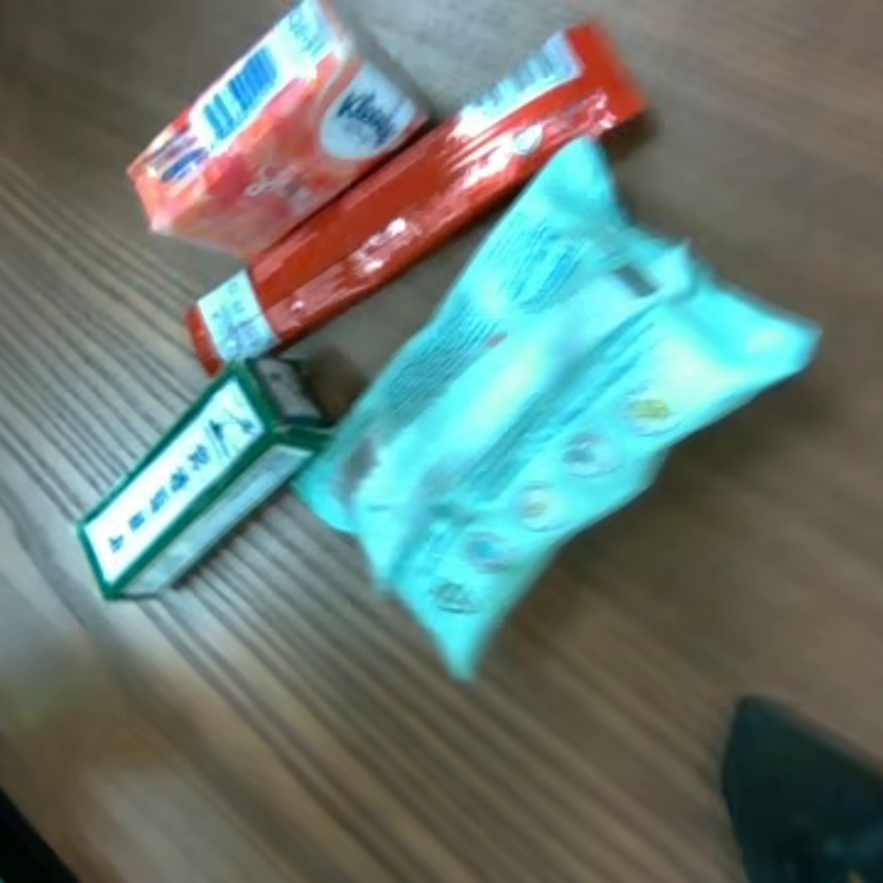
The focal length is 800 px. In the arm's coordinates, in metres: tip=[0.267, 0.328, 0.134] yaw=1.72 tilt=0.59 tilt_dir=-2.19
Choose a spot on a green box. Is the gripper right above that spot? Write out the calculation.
Green box: pixel (248, 432)
Spot straight below the gripper: (568, 551)
Offset right in the picture: about -0.089 m
Offset up in the picture: about 0.033 m
Picture right, in the arm's axes = (cos(yaw), sin(yaw)) = (cos(1.72), sin(1.72)) = (-0.149, 0.989)
Picture up, in the arm's axes = (-sin(yaw), cos(yaw)) = (-0.989, -0.149)
Move = offset right * picture right + offset up * picture up = -0.089 * (-0.149, 0.989) + 0.033 * (-0.989, -0.149) = (-0.019, -0.093) m
New position = tip + move = (0.267, 0.328) + (-0.019, -0.093) = (0.248, 0.235) m
Distance to move = sqrt((-0.019)^2 + (-0.093)^2) = 0.095 m
Lined up (within 0.02 m)? 0.095 >= 0.02, so no
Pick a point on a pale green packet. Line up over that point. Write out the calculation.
Pale green packet: pixel (587, 351)
Spot straight below the gripper: (568, 551)
Offset right in the picture: about 0.010 m
Offset up in the picture: about 0.053 m
Picture right, in the arm's axes = (cos(yaw), sin(yaw)) = (cos(1.72), sin(1.72)) = (-0.149, 0.989)
Picture up, in the arm's axes = (-sin(yaw), cos(yaw)) = (-0.989, -0.149)
Move = offset right * picture right + offset up * picture up = 0.010 * (-0.149, 0.989) + 0.053 * (-0.989, -0.149) = (-0.054, 0.002) m
New position = tip + move = (0.267, 0.328) + (-0.054, 0.002) = (0.213, 0.330) m
Distance to move = sqrt((-0.054)^2 + 0.002^2) = 0.054 m
Already lined up (within 0.02 m)? 0.054 >= 0.02, so no
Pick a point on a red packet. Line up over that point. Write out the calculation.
Red packet: pixel (565, 96)
Spot straight below the gripper: (568, 551)
Offset right in the picture: about -0.001 m
Offset up in the picture: about 0.123 m
Picture right, in the arm's axes = (cos(yaw), sin(yaw)) = (cos(1.72), sin(1.72)) = (-0.149, 0.989)
Picture up, in the arm's axes = (-sin(yaw), cos(yaw)) = (-0.989, -0.149)
Move = offset right * picture right + offset up * picture up = -0.001 * (-0.149, 0.989) + 0.123 * (-0.989, -0.149) = (-0.121, -0.019) m
New position = tip + move = (0.267, 0.328) + (-0.121, -0.019) = (0.146, 0.309) m
Distance to move = sqrt((-0.121)^2 + (-0.019)^2) = 0.122 m
Already lined up (within 0.02 m)? 0.122 >= 0.02, so no
